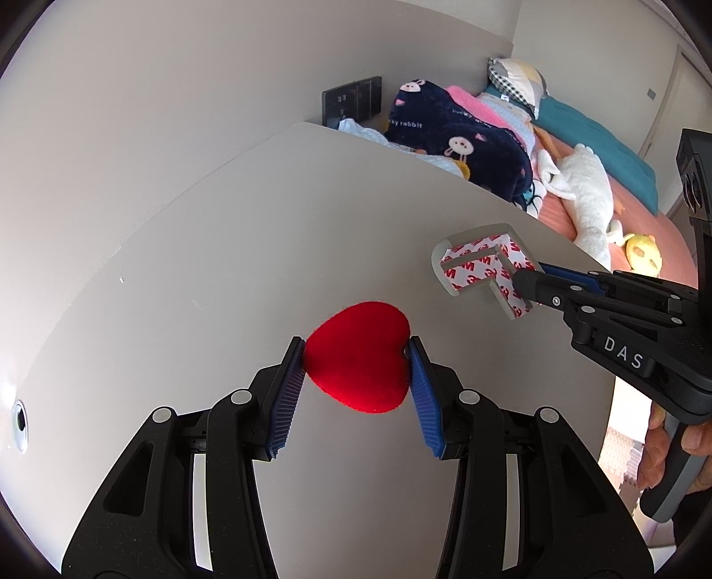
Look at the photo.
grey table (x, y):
249,249
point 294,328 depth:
7.3 inches.
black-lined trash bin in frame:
N.
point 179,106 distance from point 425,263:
11.6 inches.
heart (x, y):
359,356
